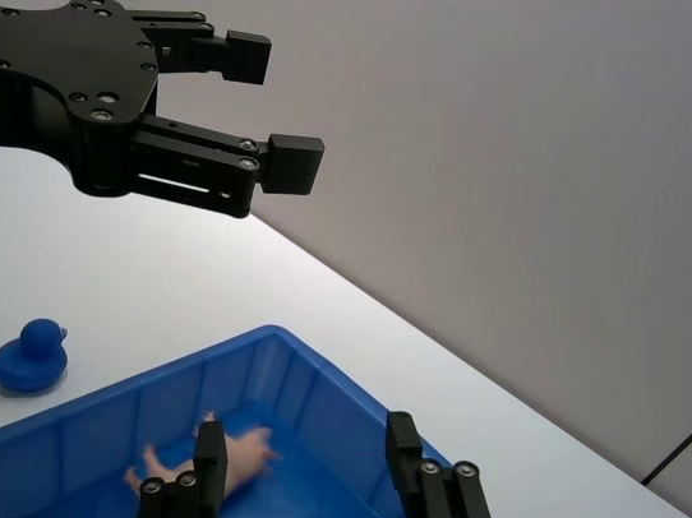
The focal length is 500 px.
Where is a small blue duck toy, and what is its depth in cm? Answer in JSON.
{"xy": [30, 357], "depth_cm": 34.8}
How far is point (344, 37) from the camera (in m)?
0.53
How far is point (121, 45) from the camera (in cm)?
16.9
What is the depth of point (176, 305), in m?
0.48
